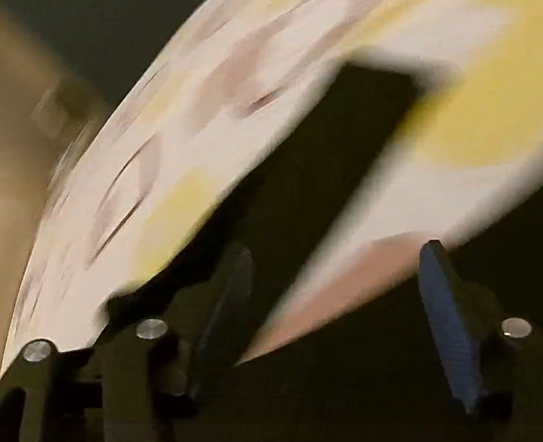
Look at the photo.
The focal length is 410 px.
What is the Euclidean distance between the point at (379,166) and the point at (41,220)?
A. 38.5 inches
B. 154.8 inches
C. 77.2 inches
C.

Straight-line distance, the point at (359,231) to the point at (209,130)?
A. 7.4 inches
B. 27.6 inches
C. 14.3 inches
D. 3.8 inches
C.

need distance the point at (226,36) to the point at (495,59)
A. 46.7 inches
B. 26.4 inches
C. 82.4 inches
B.

Depth-wise, the point at (209,130) or the point at (495,59): which comes first?
A. the point at (209,130)
B. the point at (495,59)
B.

